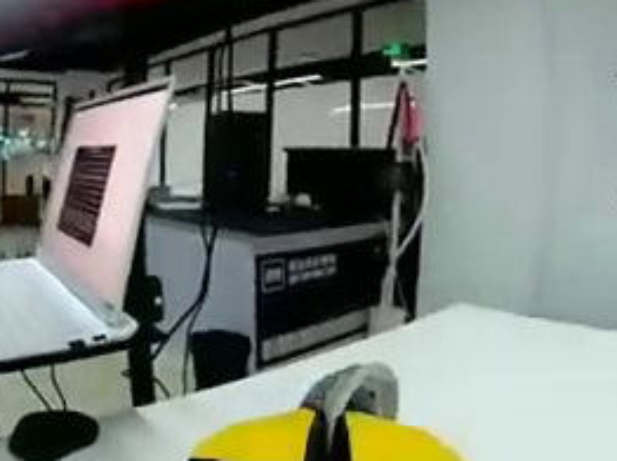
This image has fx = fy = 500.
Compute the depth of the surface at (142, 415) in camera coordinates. ~467 millimetres
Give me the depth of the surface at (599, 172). ~916 millimetres
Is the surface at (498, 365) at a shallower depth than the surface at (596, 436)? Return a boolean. false
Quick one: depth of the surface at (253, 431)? ~100 millimetres
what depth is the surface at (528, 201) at ~1048 millimetres
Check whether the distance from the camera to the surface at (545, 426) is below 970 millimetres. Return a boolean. true
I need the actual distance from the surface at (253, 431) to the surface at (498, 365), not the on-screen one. ~536 millimetres
